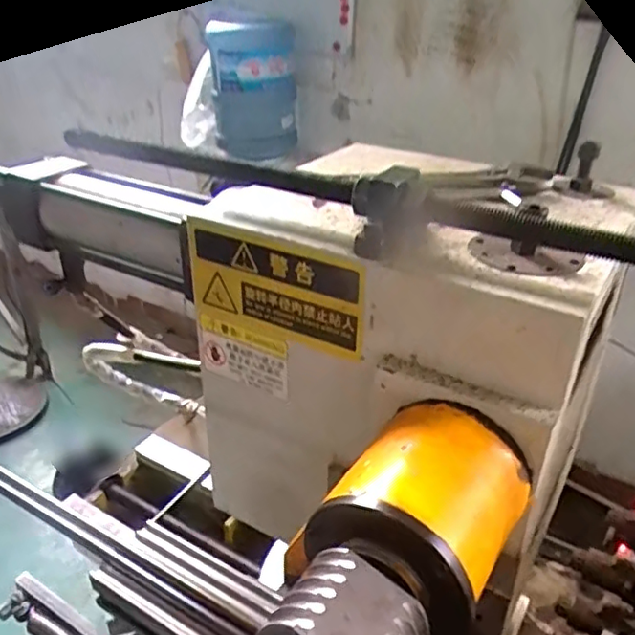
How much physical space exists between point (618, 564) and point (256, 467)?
80.0 cm

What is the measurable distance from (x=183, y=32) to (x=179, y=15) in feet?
0.138

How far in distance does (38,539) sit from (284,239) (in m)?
1.593

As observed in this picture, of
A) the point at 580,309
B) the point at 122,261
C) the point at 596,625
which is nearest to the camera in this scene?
the point at 580,309

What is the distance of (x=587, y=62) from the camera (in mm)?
1371

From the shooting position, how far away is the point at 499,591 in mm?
585

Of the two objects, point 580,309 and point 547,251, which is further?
point 547,251

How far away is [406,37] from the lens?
1.527 meters

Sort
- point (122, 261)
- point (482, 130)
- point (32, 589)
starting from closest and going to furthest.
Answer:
point (32, 589) → point (122, 261) → point (482, 130)

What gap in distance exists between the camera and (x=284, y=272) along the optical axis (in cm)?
57.9

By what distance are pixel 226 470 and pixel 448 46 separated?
121.8 cm

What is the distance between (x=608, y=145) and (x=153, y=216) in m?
1.167

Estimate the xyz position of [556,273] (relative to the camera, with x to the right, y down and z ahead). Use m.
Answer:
(0.192, -0.035, 0.495)

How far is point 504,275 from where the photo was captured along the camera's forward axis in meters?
0.492

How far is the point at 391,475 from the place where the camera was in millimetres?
452

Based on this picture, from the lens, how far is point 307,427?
67.4 centimetres

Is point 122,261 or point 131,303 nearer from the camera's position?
point 122,261

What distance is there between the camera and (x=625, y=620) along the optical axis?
1.105 m

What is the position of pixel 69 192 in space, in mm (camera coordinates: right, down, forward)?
(-320, -161, 795)

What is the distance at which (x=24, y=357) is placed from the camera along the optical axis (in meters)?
2.340

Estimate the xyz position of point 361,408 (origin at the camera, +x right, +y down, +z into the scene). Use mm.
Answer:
(43, 89, 597)

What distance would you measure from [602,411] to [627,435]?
117 millimetres

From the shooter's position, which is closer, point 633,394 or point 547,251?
point 547,251
